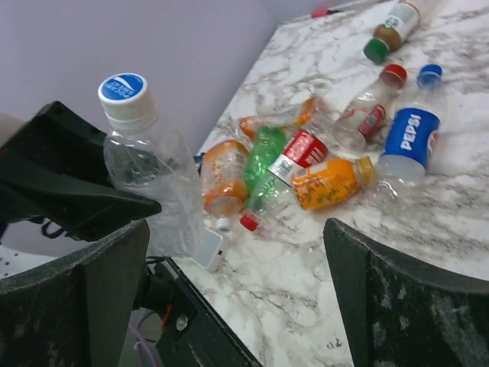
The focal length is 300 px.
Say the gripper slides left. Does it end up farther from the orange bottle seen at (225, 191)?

no

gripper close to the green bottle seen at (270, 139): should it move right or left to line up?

right

